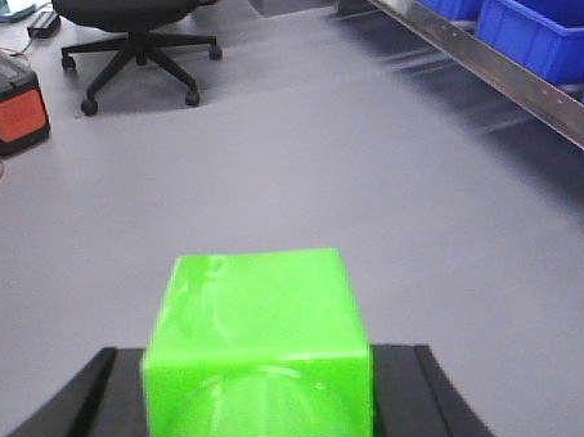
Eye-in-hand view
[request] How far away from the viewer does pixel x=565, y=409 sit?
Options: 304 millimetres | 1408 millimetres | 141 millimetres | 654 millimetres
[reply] 1408 millimetres
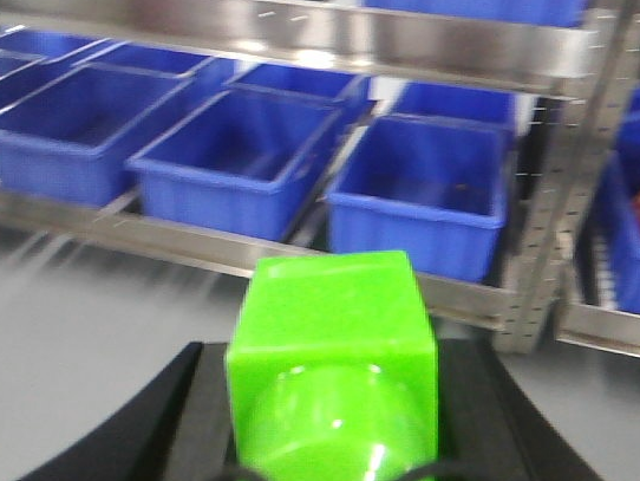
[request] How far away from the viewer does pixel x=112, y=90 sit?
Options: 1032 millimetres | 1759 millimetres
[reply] 1759 millimetres
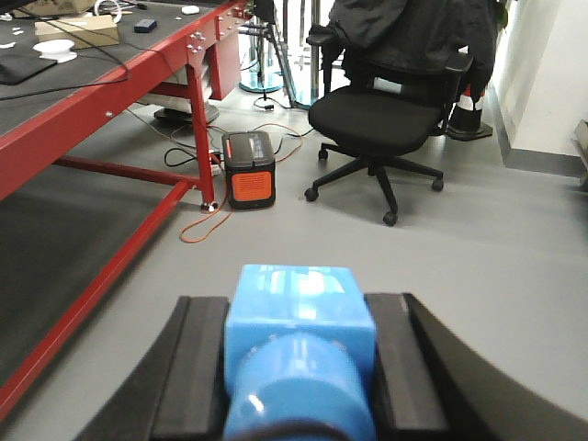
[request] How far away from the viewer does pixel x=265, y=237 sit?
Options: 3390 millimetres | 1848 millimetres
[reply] 1848 millimetres
